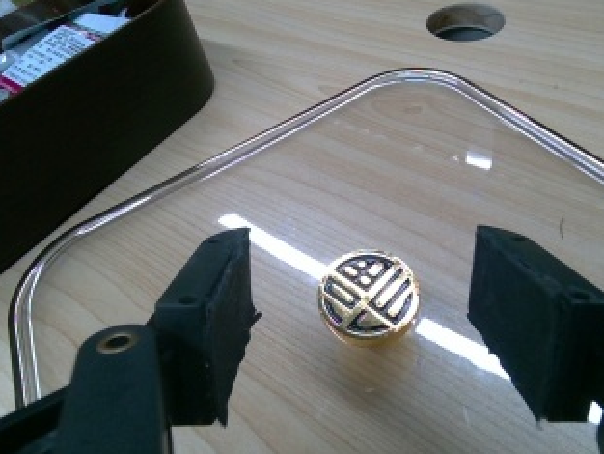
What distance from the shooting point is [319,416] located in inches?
5.60

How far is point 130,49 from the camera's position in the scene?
213mm

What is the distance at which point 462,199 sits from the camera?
185 millimetres

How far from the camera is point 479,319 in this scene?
3.79 inches

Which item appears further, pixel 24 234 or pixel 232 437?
pixel 24 234

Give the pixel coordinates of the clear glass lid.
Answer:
(535, 147)

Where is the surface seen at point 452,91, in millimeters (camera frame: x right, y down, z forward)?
(85, -76, 231)

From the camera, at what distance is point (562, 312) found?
0.220 ft

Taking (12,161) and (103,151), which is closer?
(12,161)

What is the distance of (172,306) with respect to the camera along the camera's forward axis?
0.070 meters

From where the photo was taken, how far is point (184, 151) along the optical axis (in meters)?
0.243

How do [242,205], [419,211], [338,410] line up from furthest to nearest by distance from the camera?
[242,205] > [419,211] > [338,410]

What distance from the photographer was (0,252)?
0.206 m

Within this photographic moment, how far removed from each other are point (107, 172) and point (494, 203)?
0.197 metres

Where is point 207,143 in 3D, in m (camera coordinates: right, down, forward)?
(-0.054, -0.048, 0.244)

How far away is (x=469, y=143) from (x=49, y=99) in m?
0.198

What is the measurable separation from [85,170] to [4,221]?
0.140ft

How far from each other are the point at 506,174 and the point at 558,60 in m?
0.099
